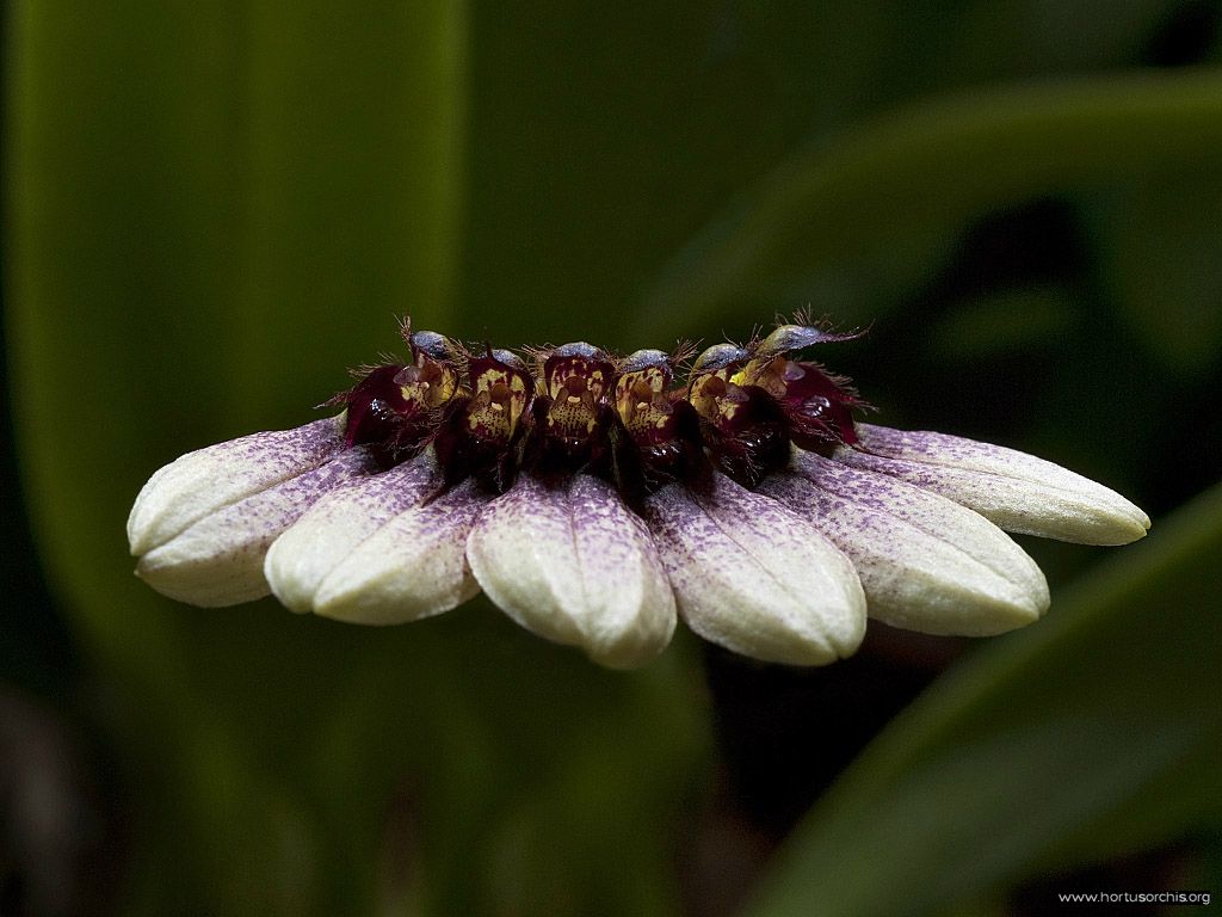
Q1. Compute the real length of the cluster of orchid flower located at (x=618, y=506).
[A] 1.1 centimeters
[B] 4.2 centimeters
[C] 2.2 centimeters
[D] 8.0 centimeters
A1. [B] 4.2 centimeters

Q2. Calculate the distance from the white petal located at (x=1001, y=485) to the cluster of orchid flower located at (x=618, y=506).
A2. 1.7 centimeters

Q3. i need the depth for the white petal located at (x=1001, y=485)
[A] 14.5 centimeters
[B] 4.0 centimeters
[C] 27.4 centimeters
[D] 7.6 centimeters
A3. [D] 7.6 centimeters

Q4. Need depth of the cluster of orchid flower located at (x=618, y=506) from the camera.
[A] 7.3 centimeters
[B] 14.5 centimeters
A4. [A] 7.3 centimeters

